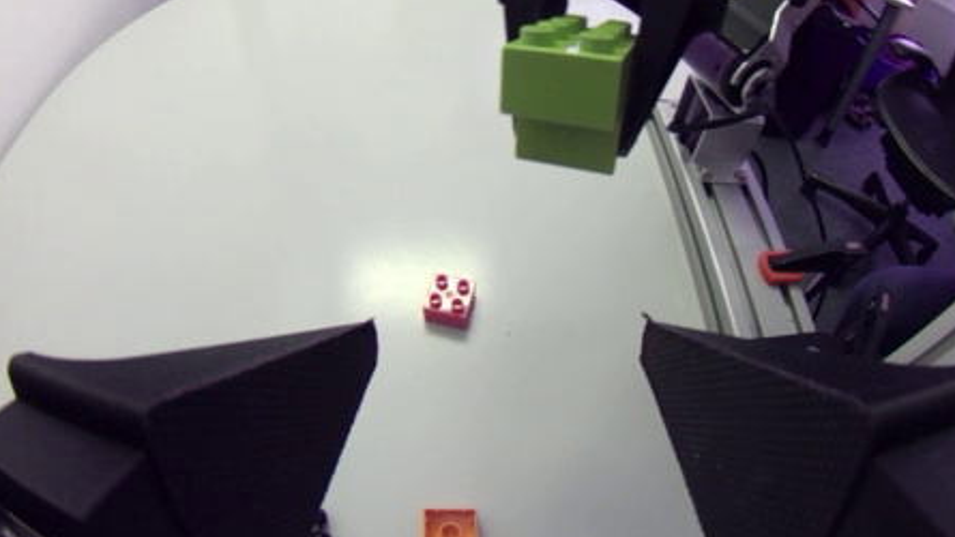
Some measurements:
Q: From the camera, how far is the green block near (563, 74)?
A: approx. 0.118 meters
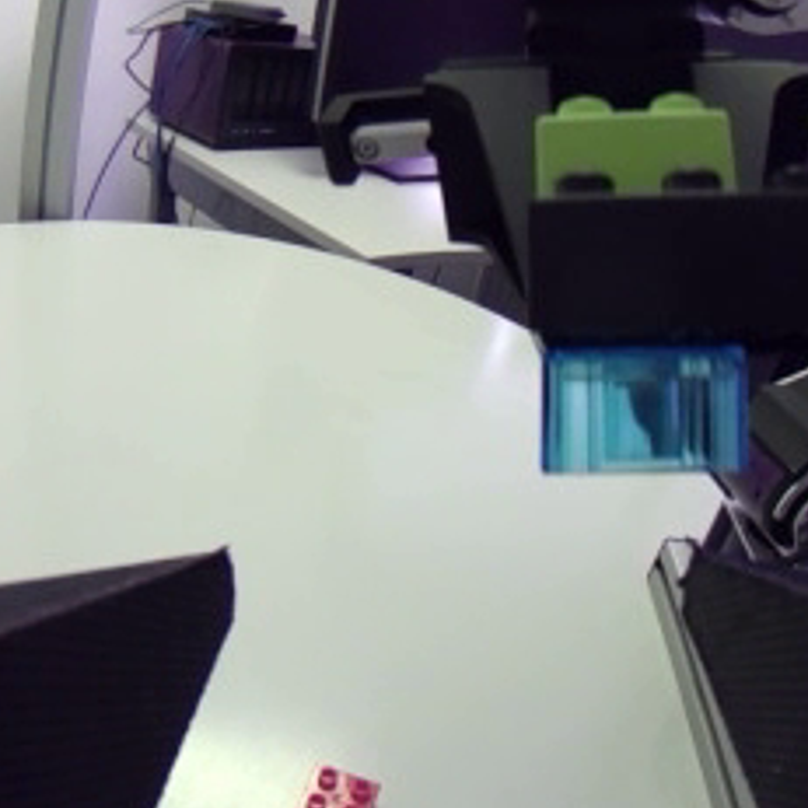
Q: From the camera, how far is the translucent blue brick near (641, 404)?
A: approx. 0.106 meters
